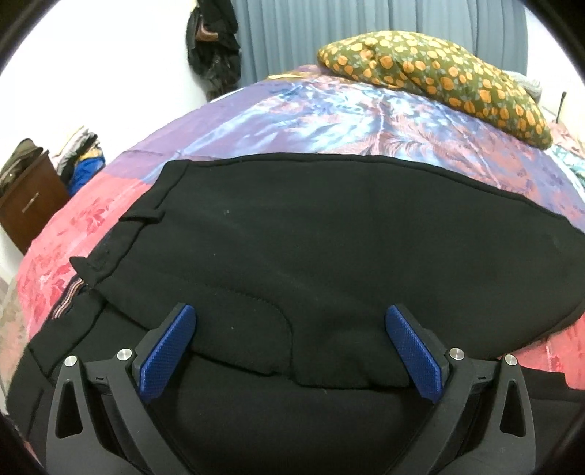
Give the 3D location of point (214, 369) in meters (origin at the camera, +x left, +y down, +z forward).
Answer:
(0.036, 0.062, 0.093)

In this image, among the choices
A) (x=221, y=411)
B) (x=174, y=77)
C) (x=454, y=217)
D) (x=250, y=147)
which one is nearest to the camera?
(x=221, y=411)

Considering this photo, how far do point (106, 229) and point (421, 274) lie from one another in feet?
0.908

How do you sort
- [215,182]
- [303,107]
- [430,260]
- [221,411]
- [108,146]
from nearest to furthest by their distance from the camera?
[221,411]
[430,260]
[215,182]
[303,107]
[108,146]

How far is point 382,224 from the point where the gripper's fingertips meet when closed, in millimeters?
81

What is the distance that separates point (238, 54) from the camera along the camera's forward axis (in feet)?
5.090

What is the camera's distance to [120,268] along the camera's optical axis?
0.411 feet

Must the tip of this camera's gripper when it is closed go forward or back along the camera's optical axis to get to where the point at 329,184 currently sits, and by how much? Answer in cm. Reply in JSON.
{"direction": "forward", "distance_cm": 5.1}

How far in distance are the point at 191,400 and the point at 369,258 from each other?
0.124 meters

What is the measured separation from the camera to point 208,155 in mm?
255

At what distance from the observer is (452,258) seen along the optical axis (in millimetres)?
123

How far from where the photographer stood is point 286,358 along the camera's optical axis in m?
0.093

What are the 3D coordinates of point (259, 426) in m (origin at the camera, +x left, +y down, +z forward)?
(0.013, 0.079, 0.072)

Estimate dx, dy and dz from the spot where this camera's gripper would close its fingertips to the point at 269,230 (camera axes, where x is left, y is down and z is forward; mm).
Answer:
(12, -42, 14)

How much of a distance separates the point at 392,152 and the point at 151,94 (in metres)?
1.995

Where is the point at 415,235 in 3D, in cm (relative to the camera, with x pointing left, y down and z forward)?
(-8.7, -0.4, 13.9)

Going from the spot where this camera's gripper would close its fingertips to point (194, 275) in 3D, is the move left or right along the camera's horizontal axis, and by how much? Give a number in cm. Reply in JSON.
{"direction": "left", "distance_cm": 5.6}

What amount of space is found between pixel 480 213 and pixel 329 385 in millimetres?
188

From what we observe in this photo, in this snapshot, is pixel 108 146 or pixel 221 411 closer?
pixel 221 411

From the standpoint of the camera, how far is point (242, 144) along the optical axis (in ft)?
0.872

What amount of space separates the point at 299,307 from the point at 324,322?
14 millimetres

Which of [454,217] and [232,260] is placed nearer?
[232,260]

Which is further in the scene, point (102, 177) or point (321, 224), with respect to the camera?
point (102, 177)

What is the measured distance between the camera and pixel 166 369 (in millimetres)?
70

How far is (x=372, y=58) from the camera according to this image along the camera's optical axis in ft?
1.796

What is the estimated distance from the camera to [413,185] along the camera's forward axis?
17.3cm

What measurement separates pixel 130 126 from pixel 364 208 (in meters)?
1.914
